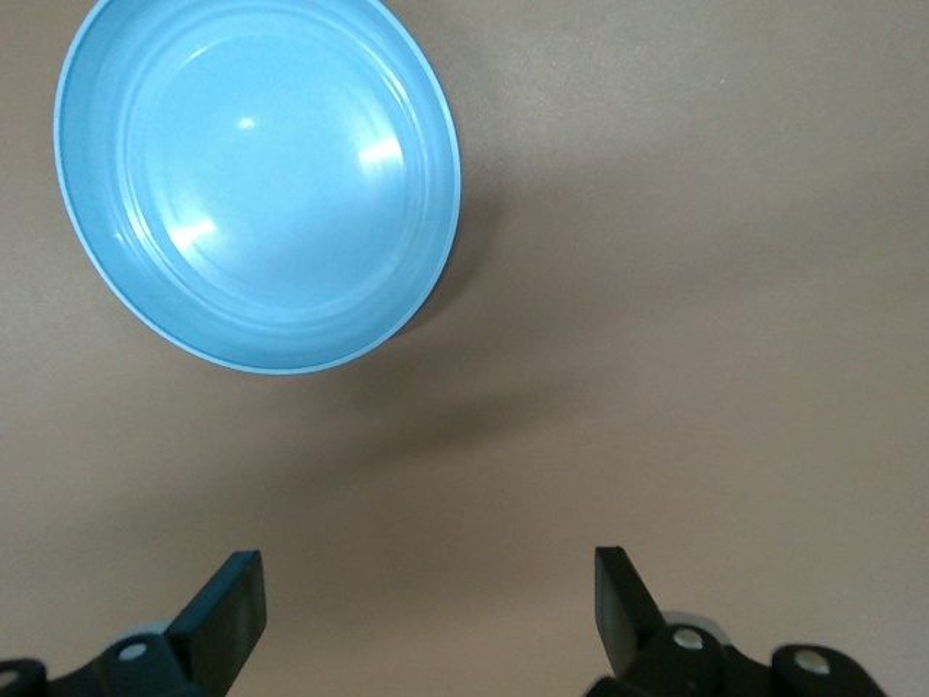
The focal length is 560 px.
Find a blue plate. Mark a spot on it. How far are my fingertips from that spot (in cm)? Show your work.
Where the fingertips would meet: pixel (430, 555), depth ≈ 16.4 cm
Blue plate: pixel (256, 151), depth ≈ 28.3 cm
Ahead = object depth − fingertip depth = 28.3 − 16.4 = 11.9 cm
Right of the fingertips ≈ -9.6 cm
Down from the fingertips ≈ -16.1 cm
Total distance = √(ahead² + right² + down²) = √(11.9² + (-9.6)² + (-16.1)²) = 22.2 cm
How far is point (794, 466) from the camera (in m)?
0.327
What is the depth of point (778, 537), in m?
0.343
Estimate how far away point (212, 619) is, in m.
0.119
